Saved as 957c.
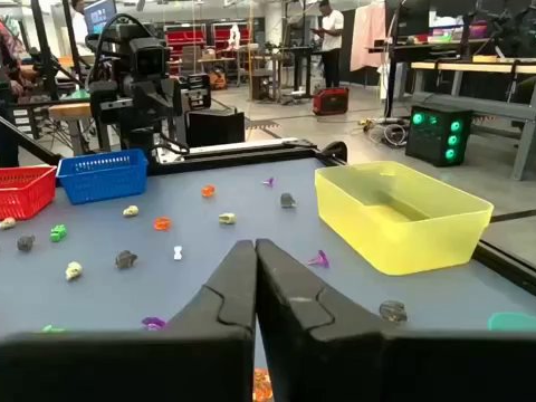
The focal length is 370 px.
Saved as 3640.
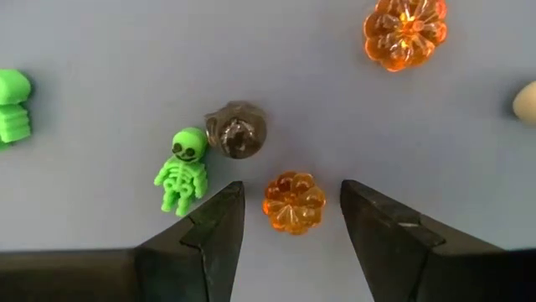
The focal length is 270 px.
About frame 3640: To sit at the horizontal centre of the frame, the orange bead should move left.
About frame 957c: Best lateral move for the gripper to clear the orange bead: right.
